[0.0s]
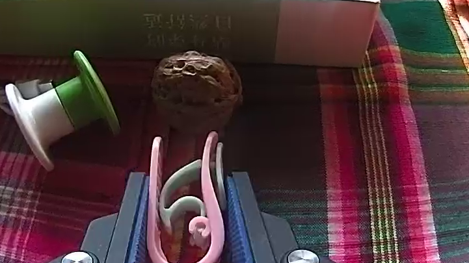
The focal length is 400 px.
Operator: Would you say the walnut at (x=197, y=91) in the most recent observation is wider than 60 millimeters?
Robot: nope
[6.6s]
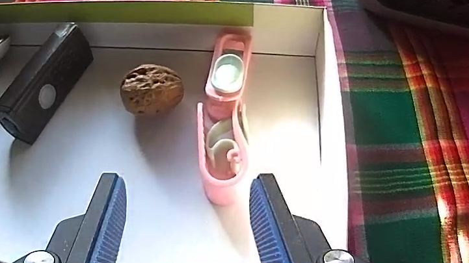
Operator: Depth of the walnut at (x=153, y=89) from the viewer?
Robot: 182 millimeters
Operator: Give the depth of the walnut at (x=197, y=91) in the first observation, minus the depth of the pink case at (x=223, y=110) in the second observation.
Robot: -51 millimeters
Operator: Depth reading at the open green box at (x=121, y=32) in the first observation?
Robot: 157 millimeters
